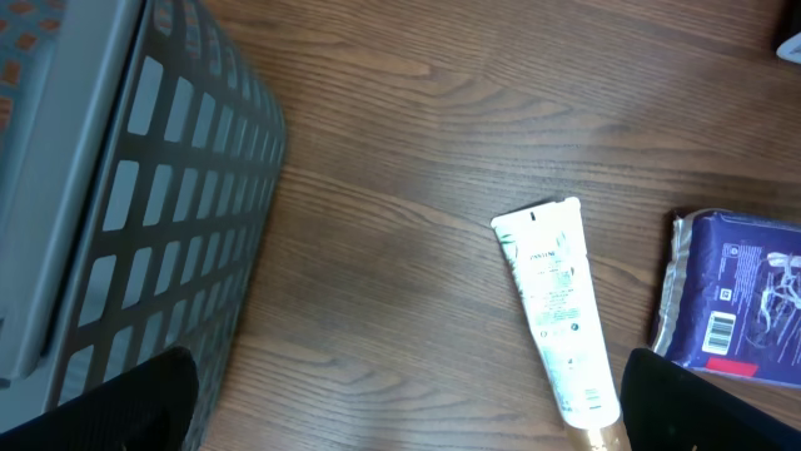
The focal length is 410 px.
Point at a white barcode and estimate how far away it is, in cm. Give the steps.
Position in the image: (716, 328)
Edges: (714, 354), (723, 313)
Apparent size = sqrt((723 - 714)^2 + (354 - 313)^2) = 42 px
Physical size: about 3.3 cm
Depth = focal length * physical size / apparent size = 410 * 3.3 / 42 = 32.2 cm
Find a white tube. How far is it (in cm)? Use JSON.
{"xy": [557, 318], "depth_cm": 33.7}
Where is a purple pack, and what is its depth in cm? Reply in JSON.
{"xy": [739, 295], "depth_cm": 31.2}
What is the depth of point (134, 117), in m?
0.14
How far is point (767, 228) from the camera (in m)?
0.31
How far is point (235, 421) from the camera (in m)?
0.40
